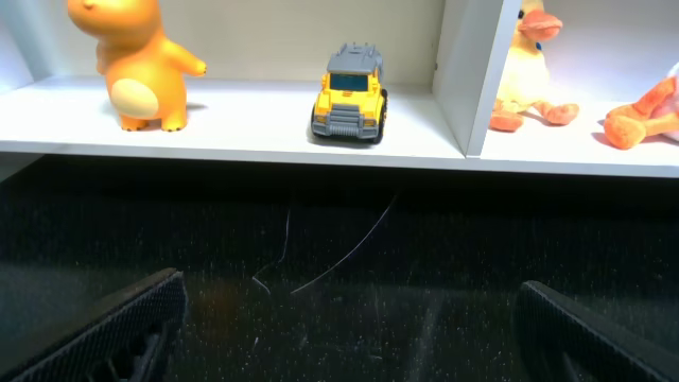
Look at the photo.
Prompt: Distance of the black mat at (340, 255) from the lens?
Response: 32.4 cm

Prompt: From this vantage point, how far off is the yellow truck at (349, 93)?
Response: 28.5 cm

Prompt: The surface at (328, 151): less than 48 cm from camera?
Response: yes

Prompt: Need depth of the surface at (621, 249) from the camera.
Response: 32.8 cm

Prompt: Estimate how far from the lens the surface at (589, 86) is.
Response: 39.8 cm

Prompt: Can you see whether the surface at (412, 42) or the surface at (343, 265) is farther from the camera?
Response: the surface at (412, 42)

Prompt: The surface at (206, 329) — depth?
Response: 25.8 cm

